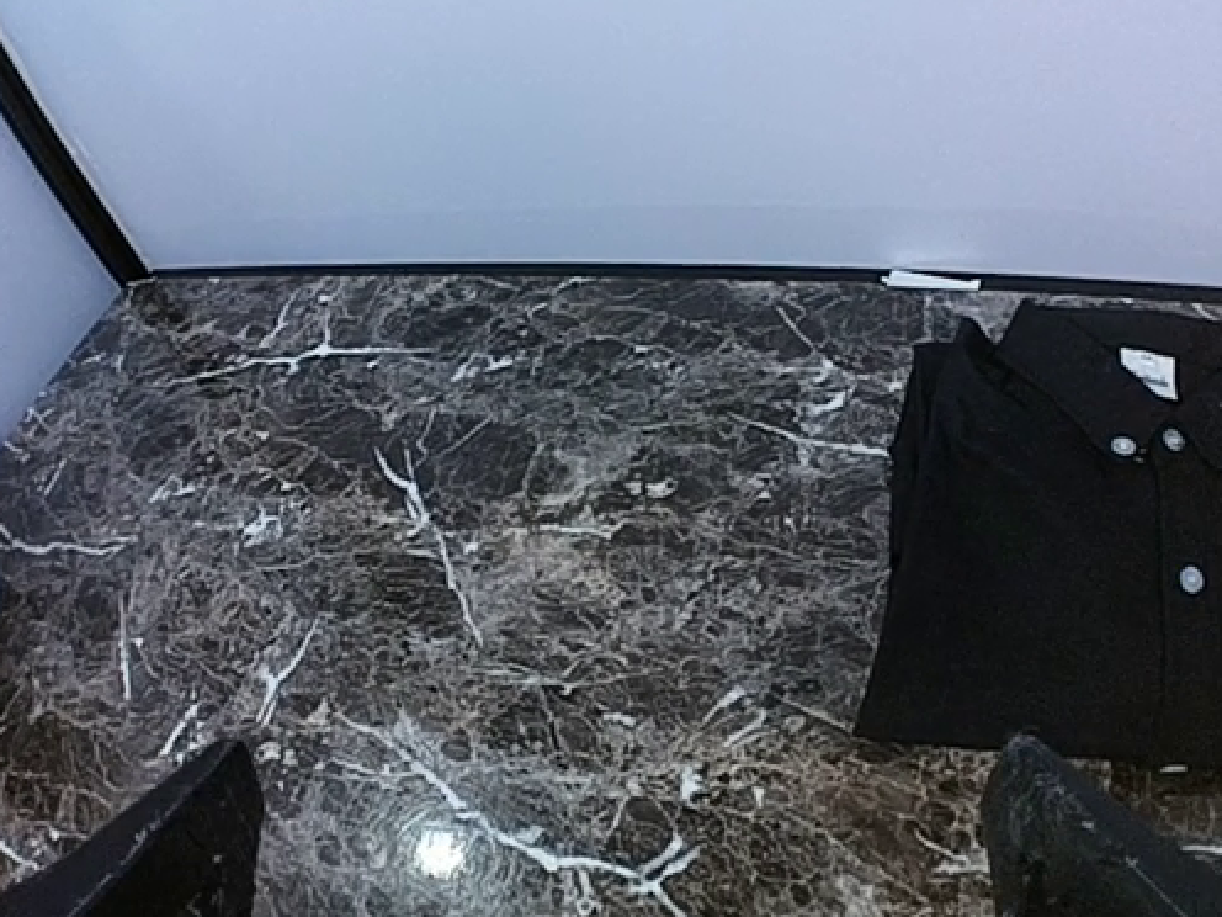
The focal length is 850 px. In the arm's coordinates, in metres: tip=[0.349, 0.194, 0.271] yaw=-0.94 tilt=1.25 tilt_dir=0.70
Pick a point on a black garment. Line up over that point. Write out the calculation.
Black garment: at (1122, 595)
Going straight down, the gripper lands: below the image
Offset right in the image ≈ 0.162 m
Offset up in the image ≈ 0.118 m
Image right, in the arm's axes = (cos(yaw), sin(yaw)) = (cos(-0.94), sin(-0.94)) = (0.590, -0.808)
Image up, in the arm's axes = (-sin(yaw), cos(yaw)) = (0.808, 0.590)
Move = offset right · image right + offset up · image up = 0.162 · (0.590, -0.808) + 0.118 · (0.808, 0.590) = (0.191, -0.061) m
Goal = tip + move = (0.349, 0.194) + (0.191, -0.061) = (0.540, 0.133) m
Distance to move = √(0.191² + (-0.061)²) = 0.201 m
Lined up before the move (within 0.02 m)? 0.201 ≥ 0.02, so no
